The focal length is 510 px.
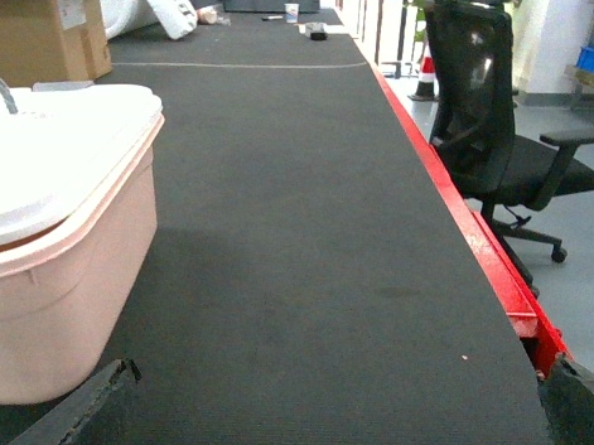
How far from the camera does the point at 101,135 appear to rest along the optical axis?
1.337 feet

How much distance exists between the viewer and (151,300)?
0.476 meters

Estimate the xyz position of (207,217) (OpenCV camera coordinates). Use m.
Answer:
(-0.114, -0.006, 0.639)

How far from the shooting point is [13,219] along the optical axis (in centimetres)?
28.8

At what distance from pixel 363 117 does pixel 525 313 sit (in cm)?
63.5

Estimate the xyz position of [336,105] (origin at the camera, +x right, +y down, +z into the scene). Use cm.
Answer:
(8.4, -25.5, 112.3)

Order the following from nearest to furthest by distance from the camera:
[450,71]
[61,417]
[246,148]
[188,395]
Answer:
[61,417]
[188,395]
[246,148]
[450,71]

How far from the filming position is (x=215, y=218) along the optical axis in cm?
63.6

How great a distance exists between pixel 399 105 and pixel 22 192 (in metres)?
0.946

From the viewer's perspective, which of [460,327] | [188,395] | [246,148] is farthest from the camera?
[246,148]

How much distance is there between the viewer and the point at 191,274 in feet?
1.700

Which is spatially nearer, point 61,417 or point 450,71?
point 61,417

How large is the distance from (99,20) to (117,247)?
114.8 centimetres

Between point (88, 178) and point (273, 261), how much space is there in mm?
243

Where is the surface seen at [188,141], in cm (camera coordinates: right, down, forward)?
(-19.3, -14.2, 90.2)

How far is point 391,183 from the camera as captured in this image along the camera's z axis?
746mm

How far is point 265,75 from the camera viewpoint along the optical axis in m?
1.415

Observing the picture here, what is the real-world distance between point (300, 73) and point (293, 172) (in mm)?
732

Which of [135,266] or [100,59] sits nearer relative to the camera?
[135,266]

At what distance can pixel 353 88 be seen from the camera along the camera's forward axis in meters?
1.260

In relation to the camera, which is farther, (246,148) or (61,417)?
(246,148)

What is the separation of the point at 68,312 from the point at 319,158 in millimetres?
567

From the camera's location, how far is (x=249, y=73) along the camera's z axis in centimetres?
143.1
